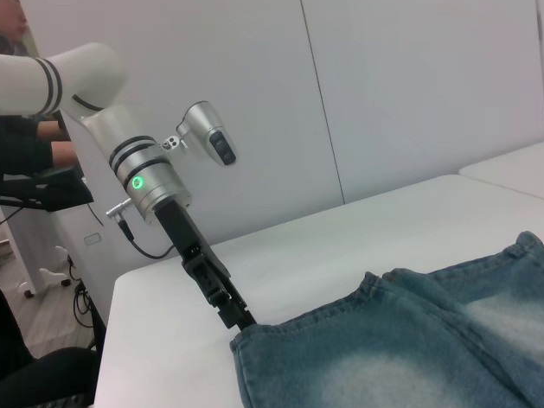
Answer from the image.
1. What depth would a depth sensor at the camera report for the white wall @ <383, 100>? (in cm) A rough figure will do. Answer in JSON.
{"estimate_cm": 89}
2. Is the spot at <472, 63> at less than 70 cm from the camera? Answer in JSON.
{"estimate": false}
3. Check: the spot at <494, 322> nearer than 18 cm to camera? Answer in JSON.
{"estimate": false}
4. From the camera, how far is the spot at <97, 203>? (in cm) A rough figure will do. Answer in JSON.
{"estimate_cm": 83}
